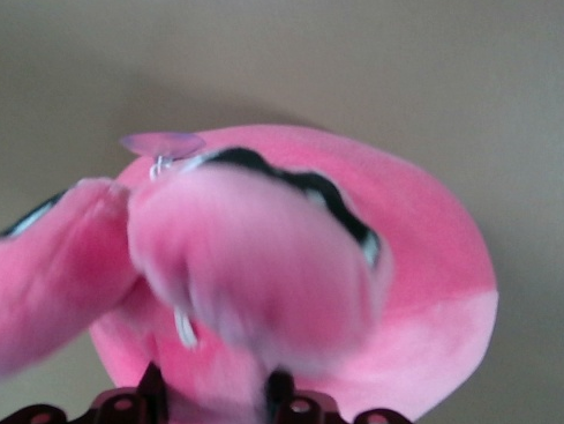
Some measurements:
larger camera distance the toy at (403, 266) or the surface at (145, 306): the toy at (403, 266)
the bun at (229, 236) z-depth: no bun in view
